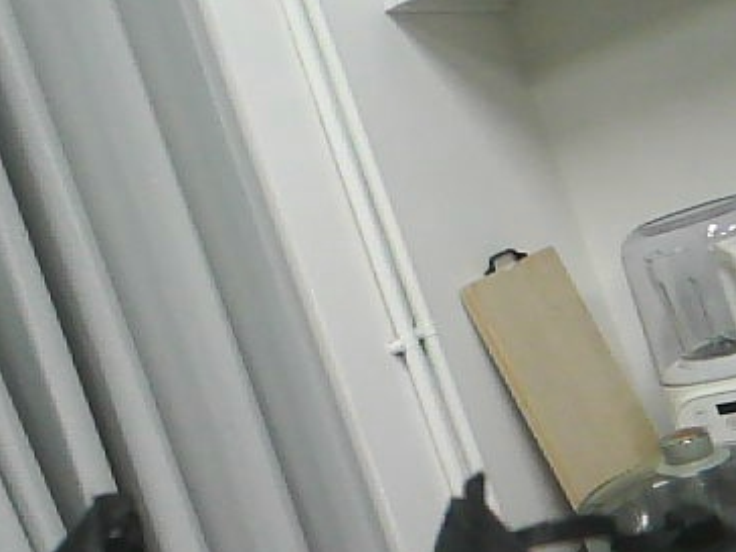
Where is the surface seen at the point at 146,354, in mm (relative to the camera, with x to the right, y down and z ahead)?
(-194, 69, 859)

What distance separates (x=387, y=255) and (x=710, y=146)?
1.918 feet

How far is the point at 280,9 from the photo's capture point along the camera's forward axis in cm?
109.5

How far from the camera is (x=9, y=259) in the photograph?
75.2 cm

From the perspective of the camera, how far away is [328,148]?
1097mm

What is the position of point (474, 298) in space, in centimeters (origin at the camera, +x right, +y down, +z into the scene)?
(12.9, 2.7, 123.5)

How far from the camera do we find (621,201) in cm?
152.6

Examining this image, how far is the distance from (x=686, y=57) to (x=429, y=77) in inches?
15.23

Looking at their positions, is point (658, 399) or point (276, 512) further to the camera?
point (658, 399)

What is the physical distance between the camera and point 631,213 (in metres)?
1.522

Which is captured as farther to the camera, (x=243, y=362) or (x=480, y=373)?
(x=480, y=373)

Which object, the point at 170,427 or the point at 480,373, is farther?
the point at 480,373

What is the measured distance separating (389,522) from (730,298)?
21.17 inches

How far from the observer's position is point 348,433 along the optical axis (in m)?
1.004

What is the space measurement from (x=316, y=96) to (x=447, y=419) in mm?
388

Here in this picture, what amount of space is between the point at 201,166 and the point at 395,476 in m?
0.378

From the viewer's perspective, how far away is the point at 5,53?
78.6 cm

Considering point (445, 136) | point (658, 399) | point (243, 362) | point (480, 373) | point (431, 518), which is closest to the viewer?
point (243, 362)

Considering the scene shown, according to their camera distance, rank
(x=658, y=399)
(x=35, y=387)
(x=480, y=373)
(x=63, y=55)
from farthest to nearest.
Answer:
(x=658, y=399) → (x=480, y=373) → (x=63, y=55) → (x=35, y=387)

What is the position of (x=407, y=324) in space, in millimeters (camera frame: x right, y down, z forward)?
(43, 54, 1111)

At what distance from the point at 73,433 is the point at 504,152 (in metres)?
0.843

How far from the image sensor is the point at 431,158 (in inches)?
49.59

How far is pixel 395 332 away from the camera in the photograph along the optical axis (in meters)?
1.101
